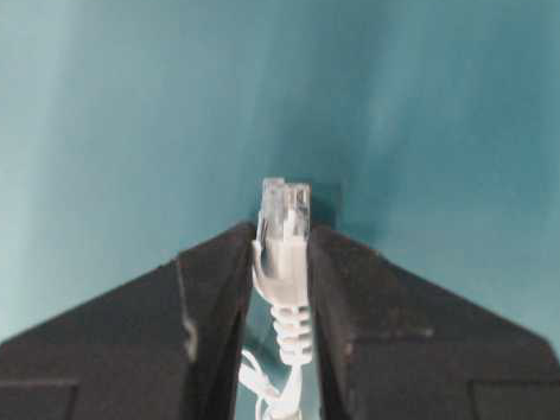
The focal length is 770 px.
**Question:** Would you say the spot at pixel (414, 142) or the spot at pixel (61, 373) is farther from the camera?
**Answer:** The spot at pixel (414, 142)

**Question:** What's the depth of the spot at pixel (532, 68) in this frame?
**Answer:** Approx. 165 millimetres

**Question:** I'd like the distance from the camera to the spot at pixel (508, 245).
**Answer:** Approx. 172 millimetres

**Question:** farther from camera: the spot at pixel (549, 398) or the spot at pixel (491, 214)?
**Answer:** The spot at pixel (491, 214)

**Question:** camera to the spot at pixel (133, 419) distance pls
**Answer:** Approx. 69 millimetres

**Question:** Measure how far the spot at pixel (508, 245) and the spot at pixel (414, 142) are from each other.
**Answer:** Approx. 32 millimetres

